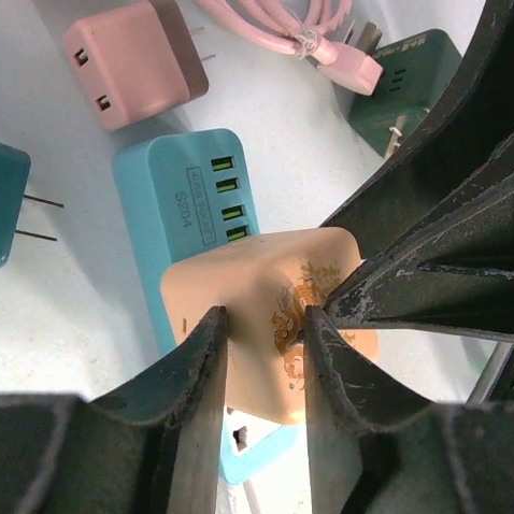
If a push sent the beige cube plug at pixel (273, 273) sliding toward the pink adapter at pixel (127, 45), which direction would it head from the camera's viewpoint, left or right? Answer: left
Making a two-panel strip of the pink adapter at pixel (127, 45) and the beige cube plug at pixel (273, 273) arranged as they are in the photo, which panel goes on the right, the pink adapter at pixel (127, 45) or the beige cube plug at pixel (273, 273)? Answer: the beige cube plug
If objects in the photo were listed from top to bottom, which of the pink adapter at pixel (127, 45) or the teal power strip at pixel (182, 177) would come earlier? Answer: the pink adapter
